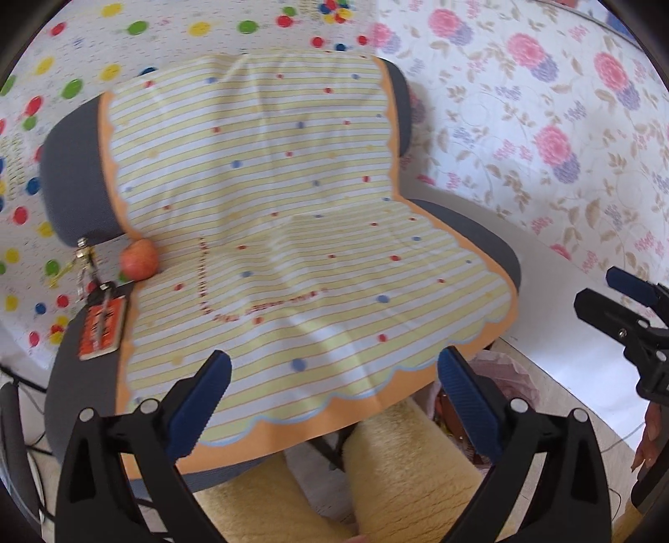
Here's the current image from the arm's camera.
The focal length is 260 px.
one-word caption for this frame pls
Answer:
Chair
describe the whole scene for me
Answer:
A dark grey chair is draped with a yellow and white striped cloth with an orange border. A reddish round fruit and a keychain with an orange tag sit at its left side, and the walls behind have polka-dot and floral patterns. Black gripper fingers with blue pads reach in from the bottom, and someone's legs in fuzzy yellow clothing show below the seat.
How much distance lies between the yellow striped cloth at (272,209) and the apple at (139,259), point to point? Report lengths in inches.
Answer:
10.4
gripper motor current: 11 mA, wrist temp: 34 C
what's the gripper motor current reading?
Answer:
11 mA
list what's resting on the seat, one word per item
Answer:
Cloth, apple, keychain
